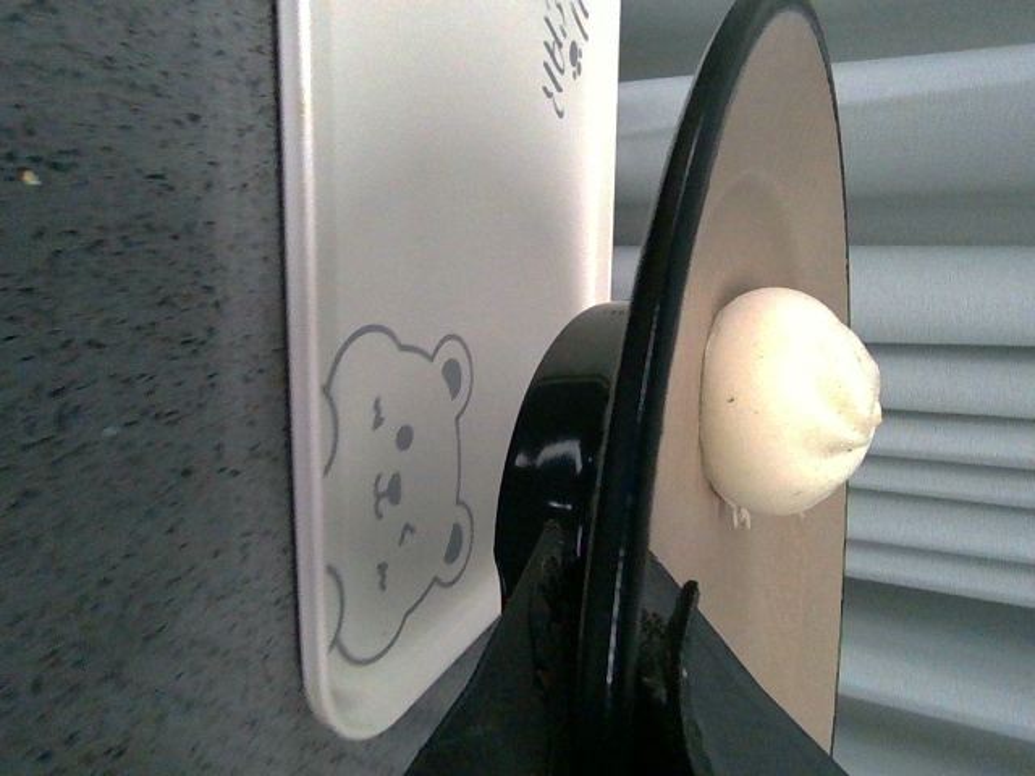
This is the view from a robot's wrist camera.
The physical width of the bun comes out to 4cm.
